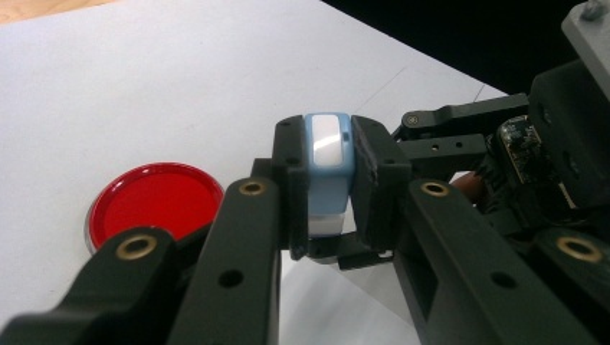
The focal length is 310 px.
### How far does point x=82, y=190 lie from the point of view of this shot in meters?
It's roughly 0.197m from the lens.

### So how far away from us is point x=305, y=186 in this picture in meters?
About 0.086m from the camera.

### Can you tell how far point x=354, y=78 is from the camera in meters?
0.356m.

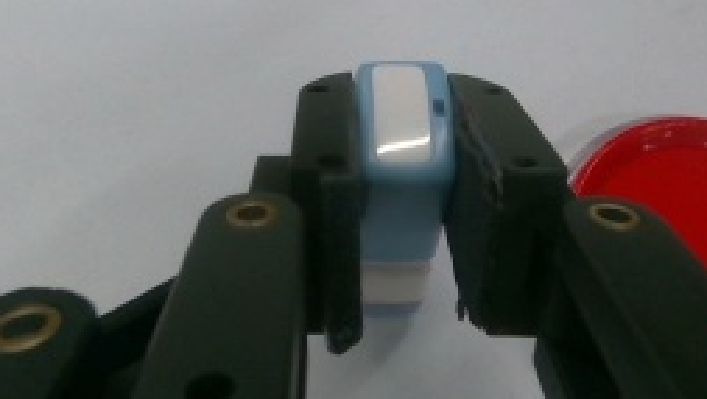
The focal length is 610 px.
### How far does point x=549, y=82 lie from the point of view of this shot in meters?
It's roughly 0.169m from the lens.

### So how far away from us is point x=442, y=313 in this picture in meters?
About 0.139m from the camera.

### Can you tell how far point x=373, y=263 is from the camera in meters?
0.115m.

